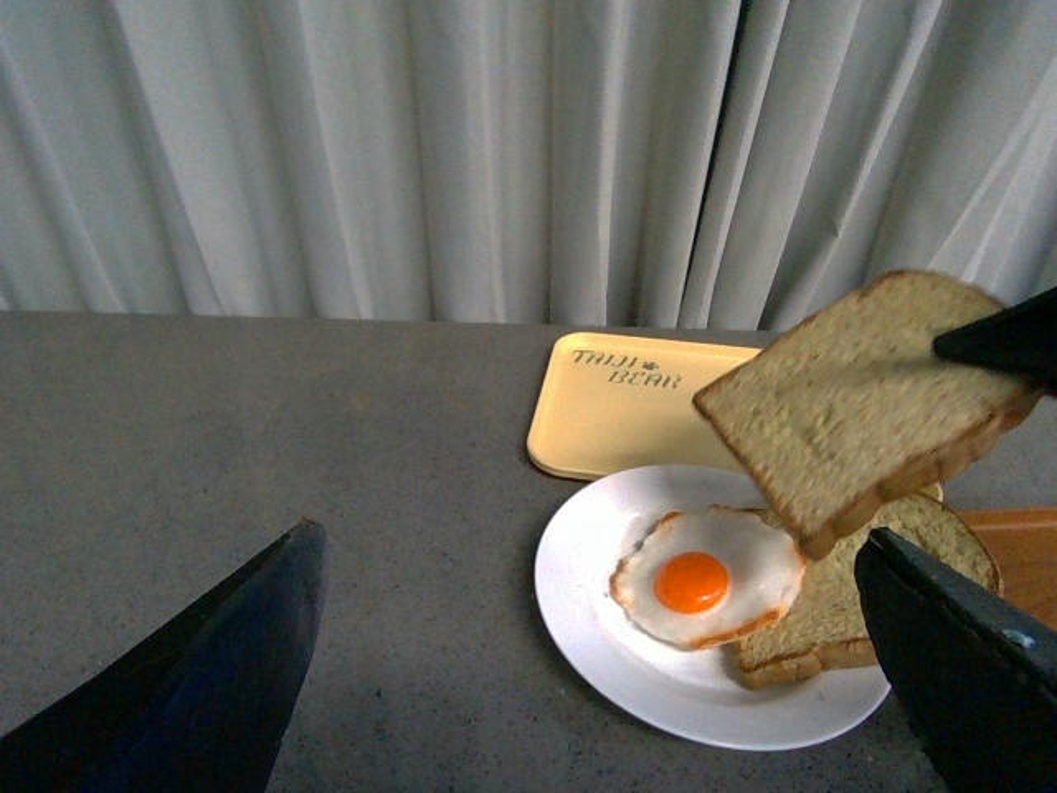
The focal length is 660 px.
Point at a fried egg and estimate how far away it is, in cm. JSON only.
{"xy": [714, 574], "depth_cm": 37.4}
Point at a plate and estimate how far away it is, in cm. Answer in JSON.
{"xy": [681, 693], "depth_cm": 33.6}
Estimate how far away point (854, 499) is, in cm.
28.1
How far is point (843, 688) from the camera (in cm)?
32.8
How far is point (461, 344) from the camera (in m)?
0.685
